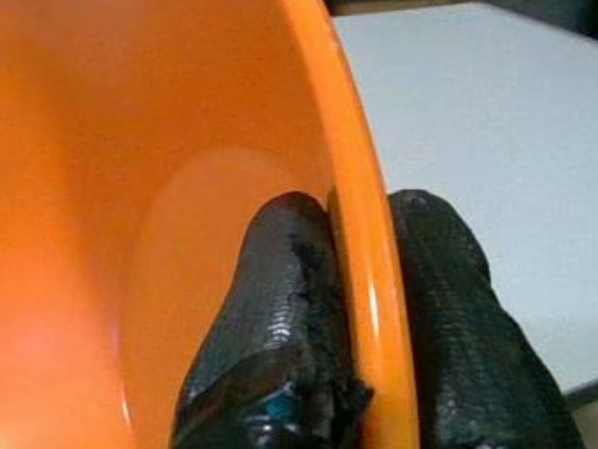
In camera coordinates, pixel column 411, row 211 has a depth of 8.4 cm.
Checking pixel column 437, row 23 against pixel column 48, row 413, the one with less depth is pixel column 48, row 413.
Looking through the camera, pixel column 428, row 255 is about 7.6 cm away.
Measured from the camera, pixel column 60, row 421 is 18.6 cm away.
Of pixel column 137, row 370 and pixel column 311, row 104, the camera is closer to pixel column 311, row 104.
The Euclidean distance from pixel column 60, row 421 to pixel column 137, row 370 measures 2.6 cm.
